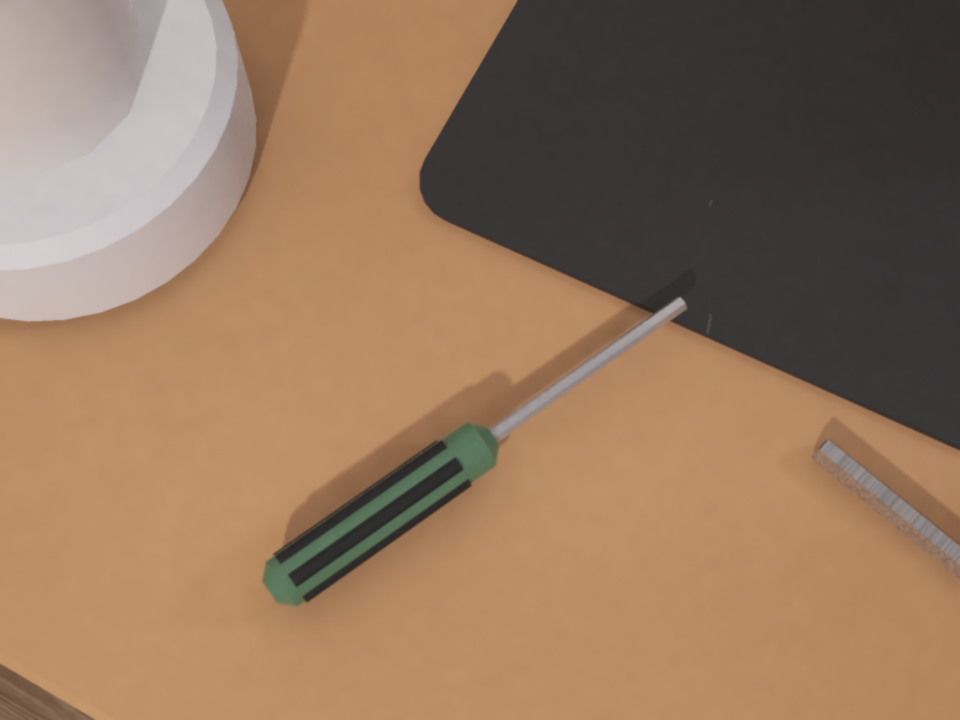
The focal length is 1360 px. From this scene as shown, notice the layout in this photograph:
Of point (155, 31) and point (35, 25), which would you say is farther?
point (155, 31)

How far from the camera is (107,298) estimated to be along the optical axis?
30.8 cm

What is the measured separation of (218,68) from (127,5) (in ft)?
0.08

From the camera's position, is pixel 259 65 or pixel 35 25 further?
pixel 259 65

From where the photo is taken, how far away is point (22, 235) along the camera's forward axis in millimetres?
285

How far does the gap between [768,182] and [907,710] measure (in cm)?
12.4

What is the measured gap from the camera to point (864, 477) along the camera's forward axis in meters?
0.30

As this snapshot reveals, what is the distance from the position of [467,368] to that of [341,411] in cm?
3.0

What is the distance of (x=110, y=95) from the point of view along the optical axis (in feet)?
0.94

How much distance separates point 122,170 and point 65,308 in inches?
1.46

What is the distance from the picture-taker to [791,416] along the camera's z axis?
12.07 inches

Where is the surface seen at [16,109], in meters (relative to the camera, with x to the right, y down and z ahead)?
(-0.091, -0.049, 0.268)

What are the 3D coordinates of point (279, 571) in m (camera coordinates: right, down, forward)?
(-0.041, 0.043, 0.280)

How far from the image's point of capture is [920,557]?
11.60 inches

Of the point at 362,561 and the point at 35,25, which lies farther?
the point at 362,561

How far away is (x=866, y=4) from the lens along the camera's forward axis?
13.57 inches

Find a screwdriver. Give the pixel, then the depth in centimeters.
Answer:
(420,486), 28.6 centimeters

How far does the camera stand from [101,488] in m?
0.30
